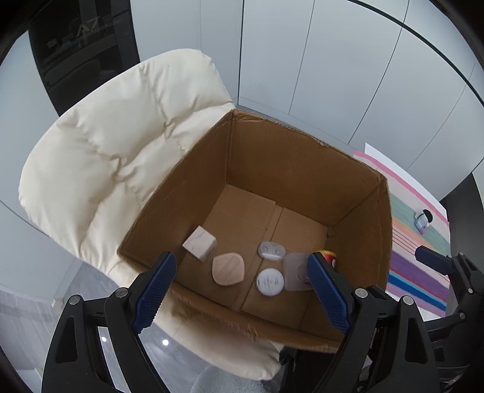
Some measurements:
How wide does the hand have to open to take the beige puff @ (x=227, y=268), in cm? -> 6.4 centimeters
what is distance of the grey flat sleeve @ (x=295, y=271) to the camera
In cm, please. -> 34.8 centimeters
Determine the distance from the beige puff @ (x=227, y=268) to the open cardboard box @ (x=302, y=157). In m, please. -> 0.248 meters
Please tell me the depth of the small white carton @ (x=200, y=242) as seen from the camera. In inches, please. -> 13.1 inches
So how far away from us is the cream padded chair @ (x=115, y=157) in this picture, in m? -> 0.287 meters
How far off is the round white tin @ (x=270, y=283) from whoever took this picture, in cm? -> 33.9 centimeters
